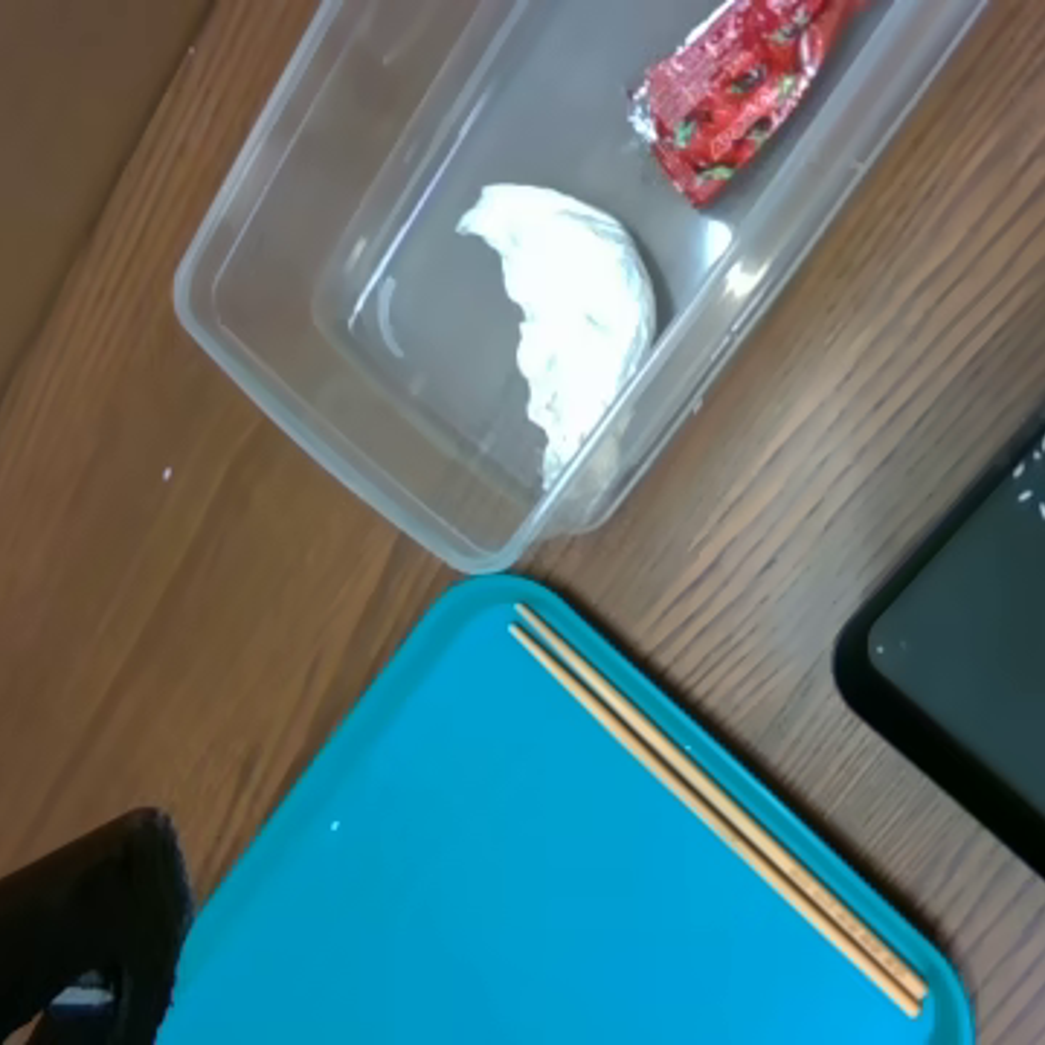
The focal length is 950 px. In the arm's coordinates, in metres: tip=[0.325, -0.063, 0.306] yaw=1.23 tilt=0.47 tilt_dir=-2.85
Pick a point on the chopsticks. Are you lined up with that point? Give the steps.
Chopsticks: pixel (712, 799)
Where the gripper would land: (851, 562)
Gap right in the picture ≈ -0.058 m
Gap up in the picture ≈ -0.106 m
Picture right, in the arm's axes = (cos(yaw), sin(yaw)) = (cos(1.23), sin(1.23)) = (0.334, 0.942)
Picture up, in the arm's axes = (-sin(yaw), cos(yaw)) = (-0.942, 0.334)
Move = gap right × picture right + gap up × picture up = -0.058 × (0.334, 0.942) + (-0.106) × (-0.942, 0.334) = (0.080, -0.090) m
Target = tip + move = (0.325, -0.063) + (0.080, -0.090) = (0.405, -0.153) m
Length of the move = √(0.080² + (-0.090)²) = 0.120 m
Lined up (within 0.02 m)? 0.120 ≥ 0.02, so no
